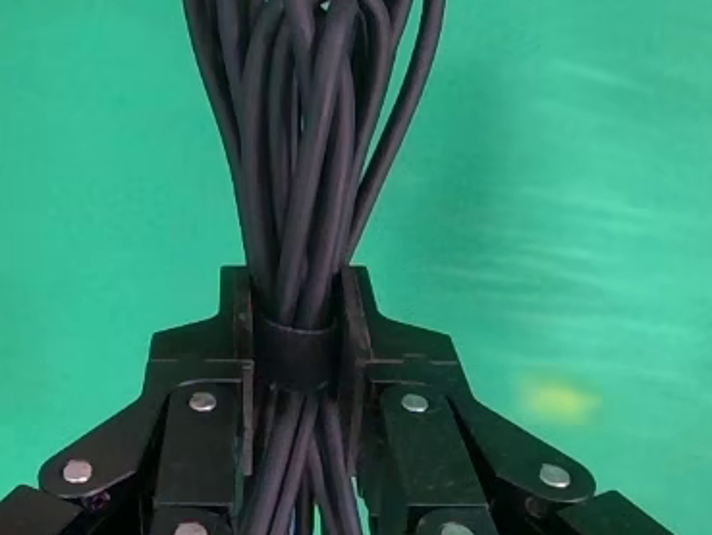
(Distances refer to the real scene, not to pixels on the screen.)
Measure the straight-line distance from the spot at column 367, row 335 to the spot at column 195, row 441. No need to be exact. Use a full sentence.
Answer:
From the spot at column 367, row 335 to the spot at column 195, row 441 it is 44 mm.
Estimate the real-world distance between the spot at column 251, row 124 and the spot at column 390, row 427. No need to be exact. Use a full sentence.
Answer:
From the spot at column 251, row 124 to the spot at column 390, row 427 it is 58 mm.
I'd like to know the distance between the spot at column 485, row 431 and the spot at column 620, row 472. No need to be exact. Use a full sentence.
Answer:
The Euclidean distance from the spot at column 485, row 431 to the spot at column 620, row 472 measures 189 mm.
Find the distance between the spot at column 195, row 441 and the camera. No need to be exact. Use a full sentence.
Answer:
From the lens, the spot at column 195, row 441 is about 109 mm away.
Estimate the distance from the camera to the spot at column 251, row 124. No need to be exact. Use a full sentence.
Answer:
The spot at column 251, row 124 sits 143 mm from the camera.
how about the spot at column 620, row 472, is it farther than 600 mm from the camera
Reply YES or NO.
Answer:
NO.
What's the depth of the spot at column 56, row 506 in this frame? No need to be exact. Use a full sentence.
Answer:
Relative to the camera, the spot at column 56, row 506 sits at a depth of 96 mm.
Less than 260 mm from the camera: is that where the spot at column 485, row 431 is? Reply YES or NO.
Answer:
YES.
